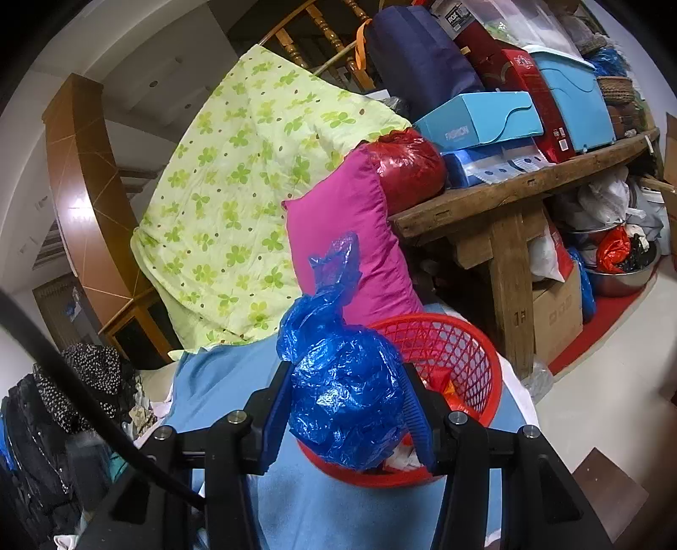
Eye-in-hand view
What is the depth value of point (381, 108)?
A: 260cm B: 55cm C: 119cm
B
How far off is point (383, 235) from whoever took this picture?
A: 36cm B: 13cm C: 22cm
A
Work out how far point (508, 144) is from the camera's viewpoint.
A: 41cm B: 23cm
A
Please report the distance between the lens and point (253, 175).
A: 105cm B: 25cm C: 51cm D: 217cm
A
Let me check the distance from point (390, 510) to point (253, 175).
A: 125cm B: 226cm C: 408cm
A
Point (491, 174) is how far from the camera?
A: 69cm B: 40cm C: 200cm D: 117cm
B
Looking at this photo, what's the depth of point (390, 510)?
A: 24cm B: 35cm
A
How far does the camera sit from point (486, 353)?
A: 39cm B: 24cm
B
